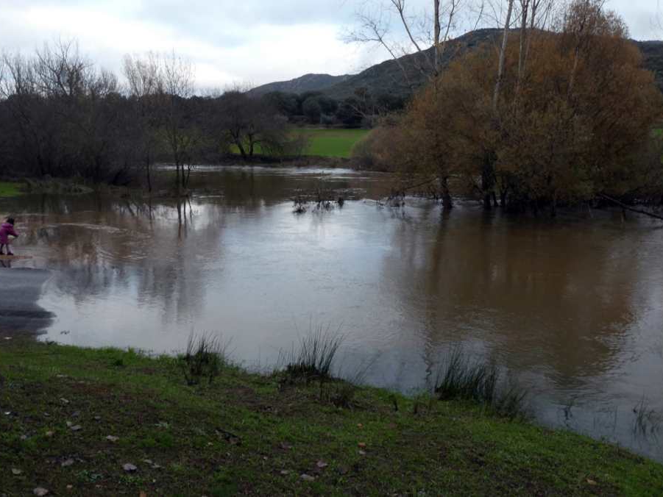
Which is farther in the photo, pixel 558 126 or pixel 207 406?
pixel 558 126

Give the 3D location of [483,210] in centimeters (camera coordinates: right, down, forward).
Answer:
(792, -198, 3292)

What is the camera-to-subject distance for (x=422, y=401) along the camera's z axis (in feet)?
27.9

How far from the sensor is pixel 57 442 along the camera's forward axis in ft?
18.1

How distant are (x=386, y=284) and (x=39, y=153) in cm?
3331

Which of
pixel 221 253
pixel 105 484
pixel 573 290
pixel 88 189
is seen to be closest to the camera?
pixel 105 484

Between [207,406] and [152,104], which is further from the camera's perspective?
[152,104]

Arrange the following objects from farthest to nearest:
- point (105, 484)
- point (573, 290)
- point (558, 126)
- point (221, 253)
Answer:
point (558, 126) → point (221, 253) → point (573, 290) → point (105, 484)

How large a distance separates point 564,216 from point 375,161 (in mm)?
30590

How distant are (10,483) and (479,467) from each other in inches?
160

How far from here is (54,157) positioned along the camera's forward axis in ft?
138

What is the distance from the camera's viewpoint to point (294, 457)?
5906 millimetres

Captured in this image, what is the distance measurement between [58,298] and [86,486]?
34.1 feet

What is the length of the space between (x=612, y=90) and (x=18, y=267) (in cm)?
2587

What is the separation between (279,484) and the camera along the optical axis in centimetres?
533

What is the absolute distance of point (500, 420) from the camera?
7929 millimetres

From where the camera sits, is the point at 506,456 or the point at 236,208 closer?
the point at 506,456

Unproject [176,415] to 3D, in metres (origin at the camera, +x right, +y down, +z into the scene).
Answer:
(-1.57, 1.69, 6.49)

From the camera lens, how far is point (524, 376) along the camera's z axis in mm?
10300

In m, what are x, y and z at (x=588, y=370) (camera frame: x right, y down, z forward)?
(4.36, 2.08, 10.66)

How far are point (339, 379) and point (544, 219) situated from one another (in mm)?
22977

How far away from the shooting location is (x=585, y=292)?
1612cm

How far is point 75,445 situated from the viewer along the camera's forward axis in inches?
217
